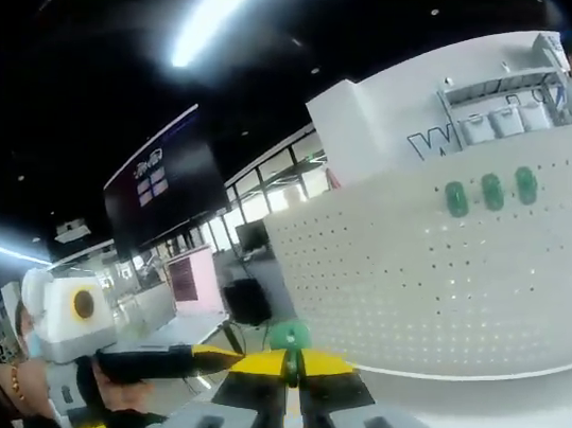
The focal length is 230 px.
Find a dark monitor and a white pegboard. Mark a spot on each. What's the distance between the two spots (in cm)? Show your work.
Dark monitor: at (253, 237), depth ≈ 317.3 cm
White pegboard: at (404, 286), depth ≈ 30.5 cm
Offset across the image ≈ 72.4 cm
Depth offset = 317.3 - 30.5 = 286.8 cm
Straight-line distance = sqrt(offset across the image^2 + depth offset^2) = sqrt(72.4^2 + 286.8^2) = 295.8 cm
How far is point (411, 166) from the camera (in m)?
0.25
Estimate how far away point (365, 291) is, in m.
0.36
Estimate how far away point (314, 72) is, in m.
2.12
